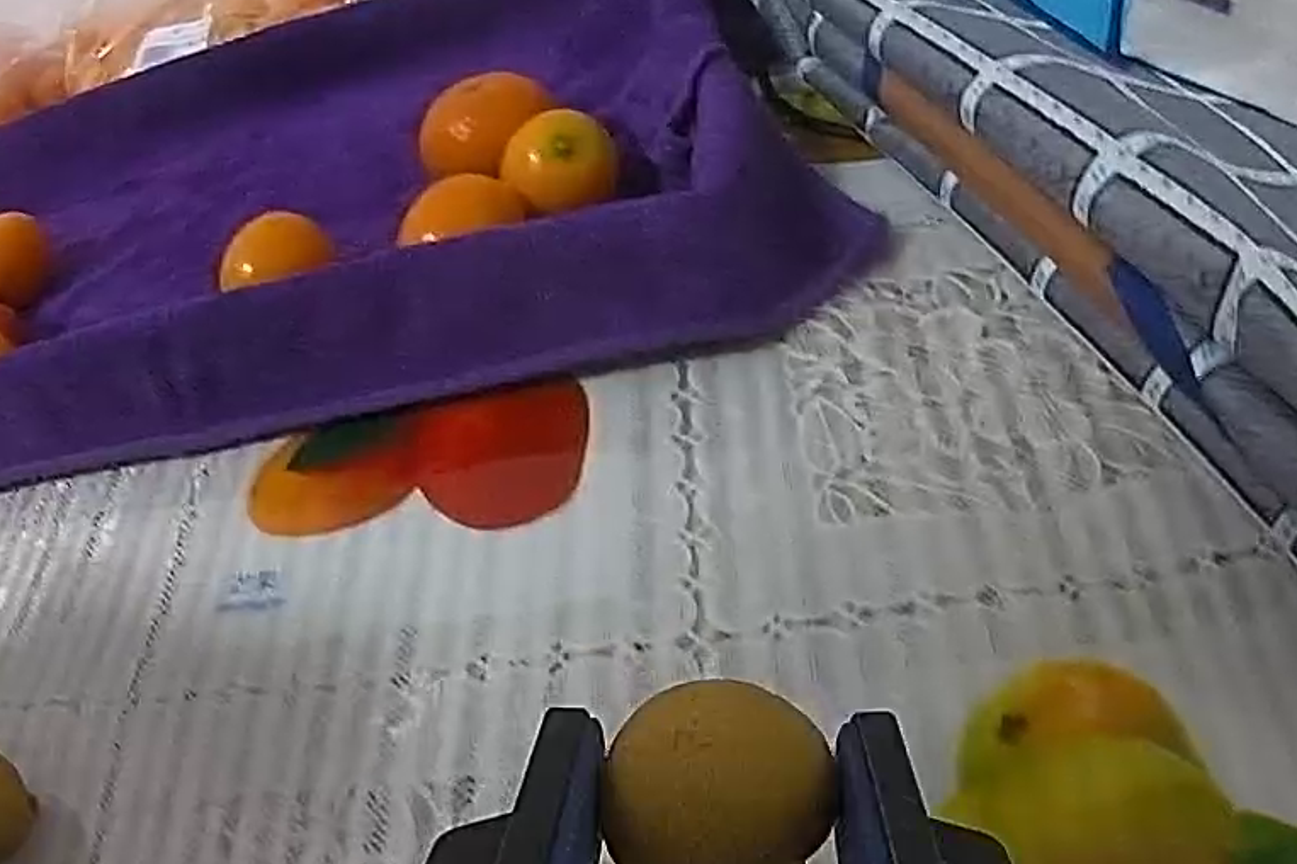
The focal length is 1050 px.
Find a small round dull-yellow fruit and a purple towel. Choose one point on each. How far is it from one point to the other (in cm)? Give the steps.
Small round dull-yellow fruit: pixel (721, 796), depth: about 10.5 cm
Purple towel: pixel (721, 237), depth: about 22.7 cm
Offset across the image: about 8.6 cm
Depth offset = 22.7 - 10.5 = 12.2 cm
Straight-line distance = sqrt(offset across the image^2 + depth offset^2) = sqrt(8.6^2 + 12.2^2) = 14.9 cm
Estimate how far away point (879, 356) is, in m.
0.232
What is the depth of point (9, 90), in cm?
43.6
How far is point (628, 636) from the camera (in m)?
0.190
